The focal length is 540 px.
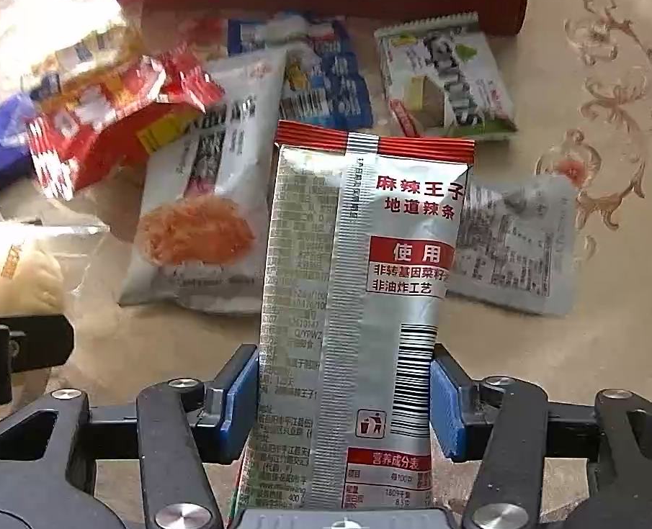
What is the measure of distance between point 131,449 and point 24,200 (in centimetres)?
24.1

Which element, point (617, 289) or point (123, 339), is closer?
point (617, 289)

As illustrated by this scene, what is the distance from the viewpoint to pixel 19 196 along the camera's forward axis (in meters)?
0.275

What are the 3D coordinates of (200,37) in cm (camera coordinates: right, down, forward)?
(-7.8, -13.8, 30.3)

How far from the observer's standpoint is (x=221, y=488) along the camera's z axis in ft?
0.625

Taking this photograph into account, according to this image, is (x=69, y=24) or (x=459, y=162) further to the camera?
(x=69, y=24)

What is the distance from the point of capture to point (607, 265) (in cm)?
20.5

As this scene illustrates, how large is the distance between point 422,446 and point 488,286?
10.0cm

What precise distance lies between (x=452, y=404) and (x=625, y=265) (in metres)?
0.147

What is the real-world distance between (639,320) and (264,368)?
0.156 m

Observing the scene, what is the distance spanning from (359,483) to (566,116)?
203 millimetres

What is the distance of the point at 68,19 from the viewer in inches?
13.74

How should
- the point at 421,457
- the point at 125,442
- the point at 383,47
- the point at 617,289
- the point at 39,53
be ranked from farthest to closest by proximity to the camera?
the point at 39,53
the point at 383,47
the point at 617,289
the point at 421,457
the point at 125,442

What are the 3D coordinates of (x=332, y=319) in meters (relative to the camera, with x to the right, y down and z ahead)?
(0.002, 0.013, 0.131)

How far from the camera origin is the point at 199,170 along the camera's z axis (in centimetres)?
22.7

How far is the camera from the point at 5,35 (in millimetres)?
362

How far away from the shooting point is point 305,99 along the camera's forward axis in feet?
0.822

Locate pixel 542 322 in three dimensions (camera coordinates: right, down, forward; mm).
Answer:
(86, 24, 201)

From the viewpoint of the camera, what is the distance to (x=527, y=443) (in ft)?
0.242

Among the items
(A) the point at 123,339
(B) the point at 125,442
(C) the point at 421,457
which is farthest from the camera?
(A) the point at 123,339

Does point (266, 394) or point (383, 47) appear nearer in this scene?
point (266, 394)

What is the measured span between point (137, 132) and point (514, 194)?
0.168m

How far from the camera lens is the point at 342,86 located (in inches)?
10.02
